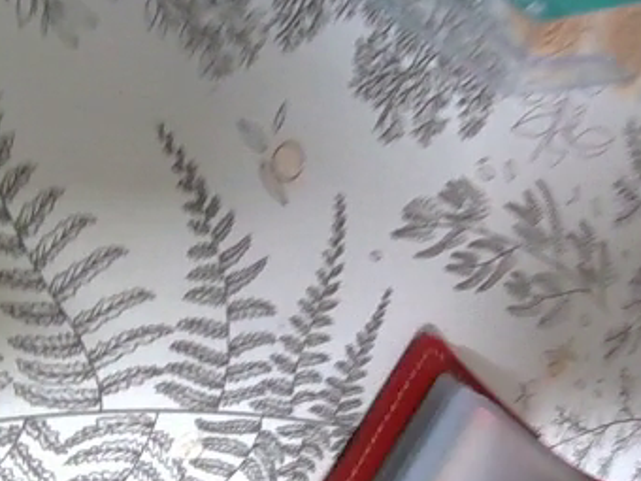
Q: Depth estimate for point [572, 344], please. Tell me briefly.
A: The distance from the camera to point [572, 344] is 230 mm.
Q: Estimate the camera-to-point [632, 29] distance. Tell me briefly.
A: In camera coordinates, point [632, 29] has a depth of 212 mm.
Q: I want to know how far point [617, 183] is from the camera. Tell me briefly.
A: Point [617, 183] appears at a camera distance of 227 mm.
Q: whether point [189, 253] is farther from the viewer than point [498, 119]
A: no
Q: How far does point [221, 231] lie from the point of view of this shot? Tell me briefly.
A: From where the picture was taken, point [221, 231] is about 135 mm away.
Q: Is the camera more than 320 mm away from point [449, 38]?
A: no
